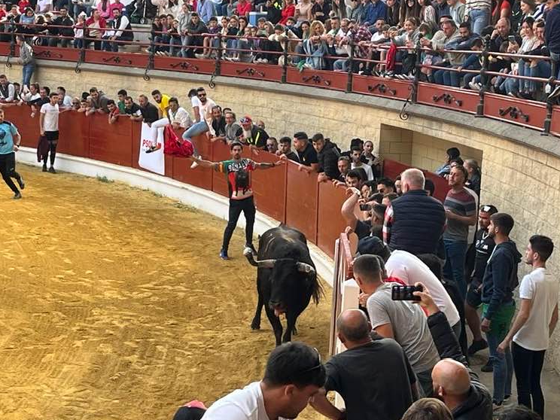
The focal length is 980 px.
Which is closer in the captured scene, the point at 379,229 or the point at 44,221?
the point at 379,229

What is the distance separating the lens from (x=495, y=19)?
51.5 feet

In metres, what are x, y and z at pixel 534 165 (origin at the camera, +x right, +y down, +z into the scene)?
(2.78, -0.48, 10.71)

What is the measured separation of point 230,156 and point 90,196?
3483 millimetres

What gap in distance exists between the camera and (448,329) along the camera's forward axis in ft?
19.9

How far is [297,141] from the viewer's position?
15285mm

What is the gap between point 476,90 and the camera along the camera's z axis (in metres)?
13.6

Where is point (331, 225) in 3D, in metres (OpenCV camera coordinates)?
(0.75, 0.22, 14.23)

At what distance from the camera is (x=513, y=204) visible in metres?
11.3

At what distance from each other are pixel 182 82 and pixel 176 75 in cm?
24

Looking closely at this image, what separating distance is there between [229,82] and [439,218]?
13.5 m

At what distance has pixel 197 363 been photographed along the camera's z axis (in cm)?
1046

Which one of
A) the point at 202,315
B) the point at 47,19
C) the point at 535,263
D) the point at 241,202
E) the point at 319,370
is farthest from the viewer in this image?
the point at 47,19

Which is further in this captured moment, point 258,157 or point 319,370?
point 258,157

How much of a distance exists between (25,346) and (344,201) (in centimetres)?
492

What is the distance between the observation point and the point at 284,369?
389cm

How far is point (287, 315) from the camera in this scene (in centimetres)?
1088

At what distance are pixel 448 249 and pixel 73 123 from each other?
1414cm

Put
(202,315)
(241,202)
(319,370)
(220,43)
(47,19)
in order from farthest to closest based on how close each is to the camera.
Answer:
(47,19)
(220,43)
(241,202)
(202,315)
(319,370)

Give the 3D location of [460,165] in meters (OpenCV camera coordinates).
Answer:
(1.89, -0.46, 10.29)

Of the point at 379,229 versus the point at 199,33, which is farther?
the point at 199,33

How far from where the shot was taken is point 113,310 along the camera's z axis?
12.3 metres

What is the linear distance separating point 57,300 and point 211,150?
6.79 m
